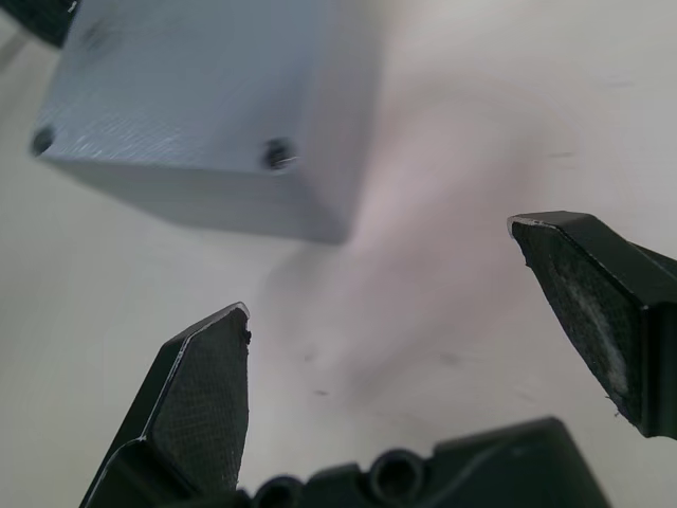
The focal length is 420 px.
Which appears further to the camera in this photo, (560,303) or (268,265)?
(268,265)

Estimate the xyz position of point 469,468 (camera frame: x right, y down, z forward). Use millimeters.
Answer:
(15, 25, 47)

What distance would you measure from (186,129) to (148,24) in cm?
3.8

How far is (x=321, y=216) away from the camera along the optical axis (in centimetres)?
11.7

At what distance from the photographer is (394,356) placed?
0.371 feet

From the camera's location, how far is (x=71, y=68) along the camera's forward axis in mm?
118

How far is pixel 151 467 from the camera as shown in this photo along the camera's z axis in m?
0.063

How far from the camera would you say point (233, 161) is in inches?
3.67

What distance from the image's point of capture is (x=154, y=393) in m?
0.070

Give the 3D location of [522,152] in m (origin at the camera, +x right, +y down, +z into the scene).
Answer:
(0.053, -0.029, 0.120)

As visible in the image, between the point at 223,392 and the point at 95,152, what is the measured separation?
70mm

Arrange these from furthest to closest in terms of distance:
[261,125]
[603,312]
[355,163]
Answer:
1. [355,163]
2. [261,125]
3. [603,312]

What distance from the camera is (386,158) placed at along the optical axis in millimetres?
135

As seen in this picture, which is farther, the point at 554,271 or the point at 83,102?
the point at 83,102

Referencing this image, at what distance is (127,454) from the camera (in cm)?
6.2

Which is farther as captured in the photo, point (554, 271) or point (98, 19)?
point (98, 19)

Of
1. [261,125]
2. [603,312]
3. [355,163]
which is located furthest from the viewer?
[355,163]

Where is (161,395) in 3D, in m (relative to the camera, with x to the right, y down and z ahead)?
(-0.030, 0.025, 0.070)

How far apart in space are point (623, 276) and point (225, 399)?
3.01 inches

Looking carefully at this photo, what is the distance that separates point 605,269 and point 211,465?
2.99 inches

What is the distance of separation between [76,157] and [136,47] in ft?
0.112

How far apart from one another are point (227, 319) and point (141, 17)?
3.45 inches

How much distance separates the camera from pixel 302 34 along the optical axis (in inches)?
3.87
